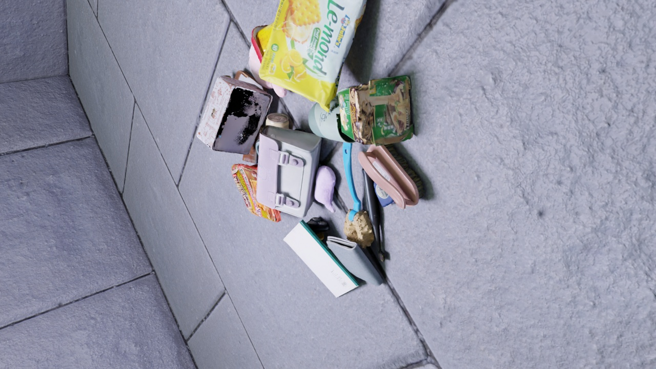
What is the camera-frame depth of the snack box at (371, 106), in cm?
87.6
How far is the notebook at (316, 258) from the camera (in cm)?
118.4
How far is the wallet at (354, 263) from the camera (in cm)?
107.1
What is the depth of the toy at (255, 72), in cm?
115.2
